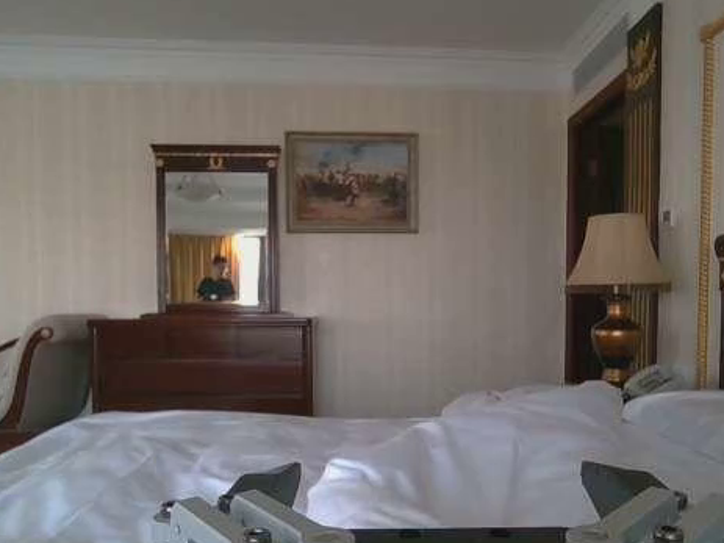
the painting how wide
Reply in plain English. That'd be about 0.78 metres.
